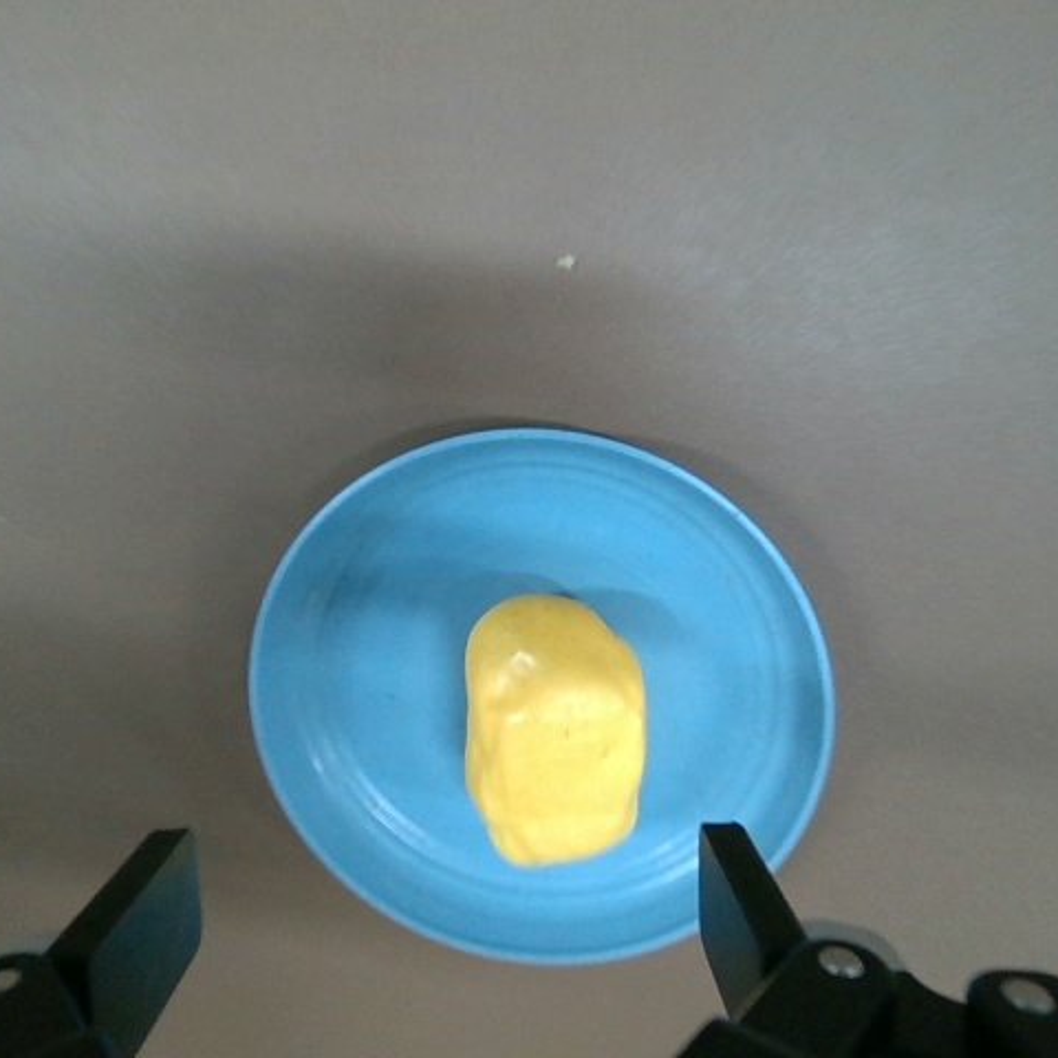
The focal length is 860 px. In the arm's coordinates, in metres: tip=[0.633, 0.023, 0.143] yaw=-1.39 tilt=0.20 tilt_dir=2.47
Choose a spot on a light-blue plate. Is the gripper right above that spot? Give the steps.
Light-blue plate: pixel (479, 519)
Where the gripper would land: (524, 625)
Error right in the picture ≈ -0.019 m
Error up in the picture ≈ 0.029 m
Picture right, in the arm's axes = (cos(yaw), sin(yaw)) = (cos(-1.39), sin(-1.39)) = (0.180, -0.984)
Picture up, in the arm's axes = (-sin(yaw), cos(yaw)) = (0.984, 0.180)
Move = error right * picture right + error up * picture up = -0.019 * (0.180, -0.984) + 0.029 * (0.984, 0.180) = (0.025, 0.024) m
New position = tip + move = (0.633, 0.023) + (0.025, 0.024) = (0.658, 0.047) m
Distance to move = sqrt(0.025^2 + 0.024^2) = 0.035 m
Lined up (within 0.02 m)? 0.035 >= 0.02, so no
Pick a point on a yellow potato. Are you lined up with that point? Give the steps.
Yellow potato: pixel (556, 704)
Where the gripper would land: (524, 625)
Error right in the picture ≈ 0.012 m
Error up in the picture ≈ -0.018 m
Picture right, in the arm's axes = (cos(yaw), sin(yaw)) = (cos(-1.39), sin(-1.39)) = (0.180, -0.984)
Picture up, in the arm's axes = (-sin(yaw), cos(yaw)) = (0.984, 0.180)
Move = error right * picture right + error up * picture up = 0.012 * (0.180, -0.984) + (-0.018) * (0.984, 0.180) = (-0.016, -0.015) m
New position = tip + move = (0.633, 0.023) + (-0.016, -0.015) = (0.617, 0.008) m
Distance to move = sqrt((-0.016)^2 + (-0.015)^2) = 0.022 m
Lined up (within 0.02 m)? 0.022 >= 0.02, so no
